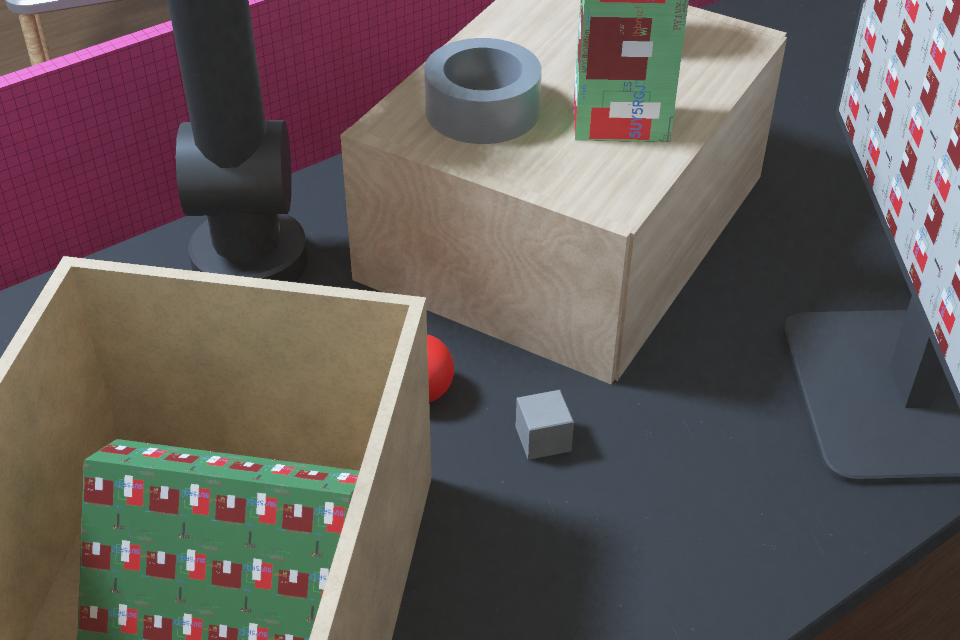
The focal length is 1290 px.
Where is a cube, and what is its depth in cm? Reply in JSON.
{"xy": [544, 424], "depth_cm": 115.4}
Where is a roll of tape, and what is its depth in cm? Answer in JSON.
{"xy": [482, 107], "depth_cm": 119.5}
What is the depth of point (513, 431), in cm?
120.4
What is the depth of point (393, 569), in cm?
100.6
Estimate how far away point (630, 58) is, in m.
1.165
